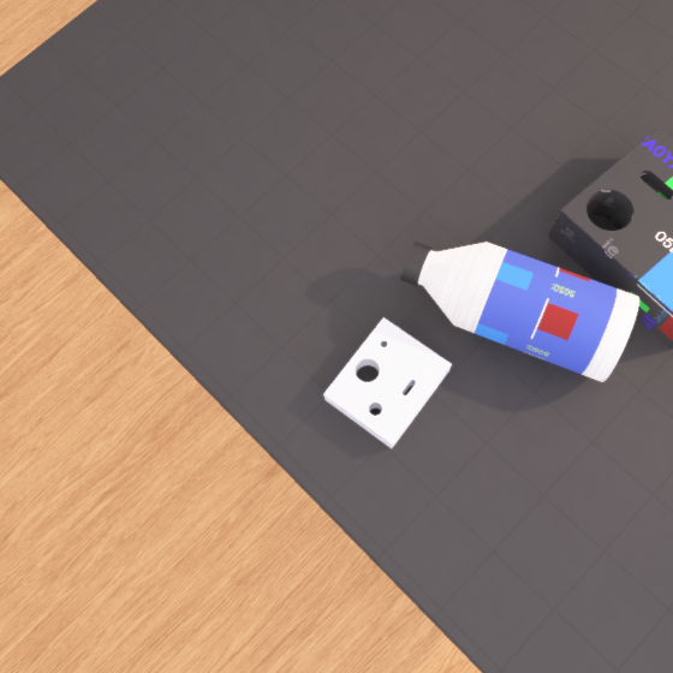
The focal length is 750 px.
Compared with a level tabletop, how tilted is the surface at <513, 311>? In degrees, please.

roughly 37 deg

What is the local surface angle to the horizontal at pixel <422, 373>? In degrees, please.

roughly 0 deg

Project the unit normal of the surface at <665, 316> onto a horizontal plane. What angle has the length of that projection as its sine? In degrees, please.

roughly 90 deg

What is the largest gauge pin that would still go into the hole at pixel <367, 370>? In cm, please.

roughly 1.8 cm

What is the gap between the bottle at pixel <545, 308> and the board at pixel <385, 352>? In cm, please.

roughly 2.4 cm

